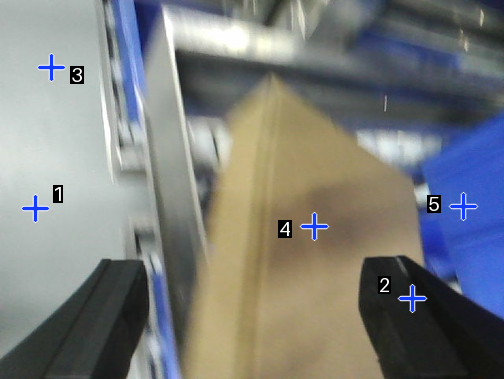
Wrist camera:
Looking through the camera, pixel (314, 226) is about 237mm away.
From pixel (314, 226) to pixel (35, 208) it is 987mm.
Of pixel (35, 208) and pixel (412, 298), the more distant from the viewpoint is pixel (35, 208).
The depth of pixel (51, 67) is 1131mm.
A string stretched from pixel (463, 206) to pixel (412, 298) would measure 330mm.
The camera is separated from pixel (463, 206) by 383mm.
